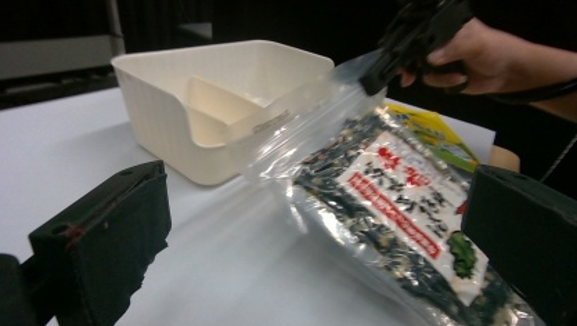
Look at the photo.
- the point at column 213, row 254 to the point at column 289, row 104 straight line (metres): 0.135
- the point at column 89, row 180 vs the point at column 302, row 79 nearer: point at column 89, row 180
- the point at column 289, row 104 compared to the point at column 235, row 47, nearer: point at column 289, row 104
